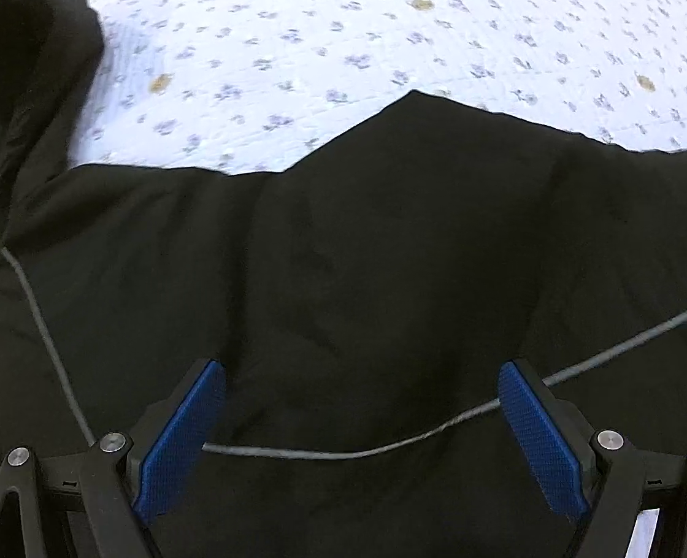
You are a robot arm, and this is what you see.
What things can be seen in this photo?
dark cloth, floral-patterned fabric, gripper fingers
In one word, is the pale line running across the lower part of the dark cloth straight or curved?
curved
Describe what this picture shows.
A gripper with two blue-padded fingers is held over a dark piece of cloth with a pale line on it, lying on white fabric with a small floral print.
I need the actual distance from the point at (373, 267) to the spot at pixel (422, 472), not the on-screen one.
That's roughly 8.7 cm.
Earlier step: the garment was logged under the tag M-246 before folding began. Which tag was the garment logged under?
M-246
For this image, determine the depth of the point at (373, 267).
The depth is 15.6 cm.
